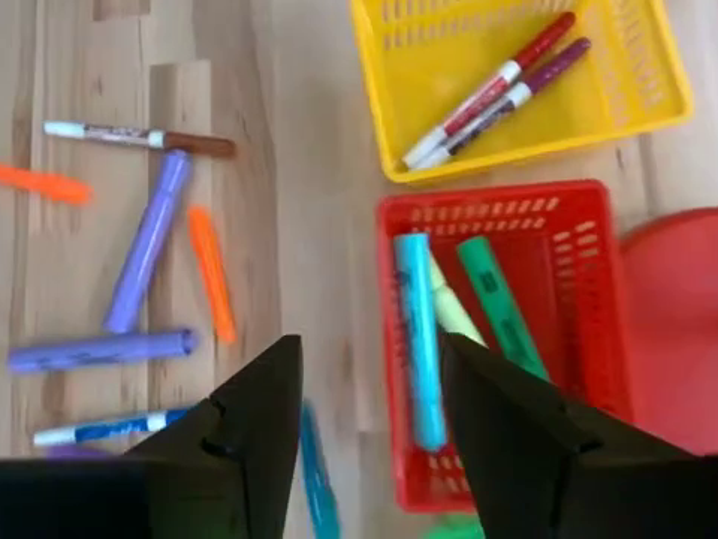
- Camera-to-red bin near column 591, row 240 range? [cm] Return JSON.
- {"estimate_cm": 25.1}
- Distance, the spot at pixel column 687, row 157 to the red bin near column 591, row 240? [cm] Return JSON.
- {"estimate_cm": 10.4}
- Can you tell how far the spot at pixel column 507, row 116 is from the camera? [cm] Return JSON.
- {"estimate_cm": 30.4}
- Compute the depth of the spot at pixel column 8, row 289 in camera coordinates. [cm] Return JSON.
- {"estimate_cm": 31.3}
